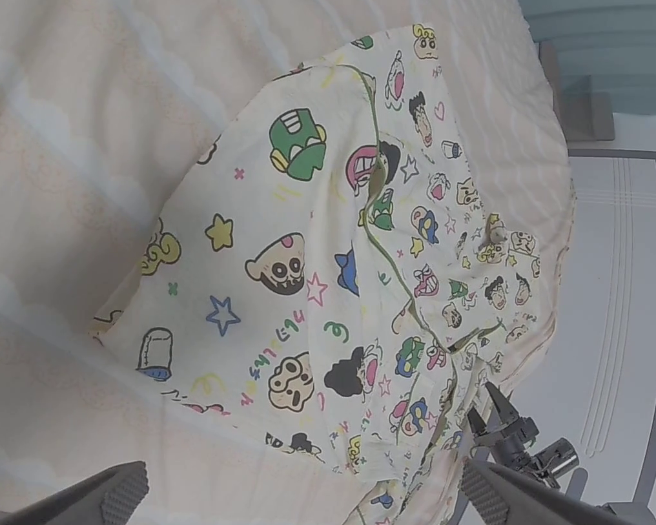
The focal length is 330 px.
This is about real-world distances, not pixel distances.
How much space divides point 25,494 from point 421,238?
15.94 inches

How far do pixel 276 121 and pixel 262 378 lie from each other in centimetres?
18.0

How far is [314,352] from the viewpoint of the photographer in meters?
0.262

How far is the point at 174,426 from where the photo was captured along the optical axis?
0.585 feet

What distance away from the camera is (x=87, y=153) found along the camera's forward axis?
138 mm

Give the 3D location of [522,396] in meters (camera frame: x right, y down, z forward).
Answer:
(0.538, 0.348, 0.797)

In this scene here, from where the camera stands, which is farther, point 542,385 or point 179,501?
point 542,385

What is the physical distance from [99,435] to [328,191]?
22.2cm

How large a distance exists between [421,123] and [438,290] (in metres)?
0.197

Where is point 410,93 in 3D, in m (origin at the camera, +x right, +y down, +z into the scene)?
(0.093, -0.187, 0.352)

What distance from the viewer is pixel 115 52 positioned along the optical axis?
141 mm

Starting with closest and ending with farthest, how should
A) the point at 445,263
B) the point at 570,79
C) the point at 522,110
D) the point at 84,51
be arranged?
the point at 84,51 → the point at 445,263 → the point at 522,110 → the point at 570,79

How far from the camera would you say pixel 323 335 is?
0.268 meters

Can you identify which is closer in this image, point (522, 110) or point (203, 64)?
point (203, 64)

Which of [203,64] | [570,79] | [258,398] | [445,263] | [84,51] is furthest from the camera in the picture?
[570,79]

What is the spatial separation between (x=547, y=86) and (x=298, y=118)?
3.815 ft

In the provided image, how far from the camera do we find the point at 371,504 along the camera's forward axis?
0.338 meters

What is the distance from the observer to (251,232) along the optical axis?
0.700 feet

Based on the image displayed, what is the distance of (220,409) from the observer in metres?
0.201

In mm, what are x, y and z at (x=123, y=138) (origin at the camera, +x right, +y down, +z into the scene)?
(-104, -67, 151)

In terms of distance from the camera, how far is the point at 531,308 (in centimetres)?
55.8

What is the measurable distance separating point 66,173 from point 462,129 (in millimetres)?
480

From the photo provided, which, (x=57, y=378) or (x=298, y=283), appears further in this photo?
(x=298, y=283)
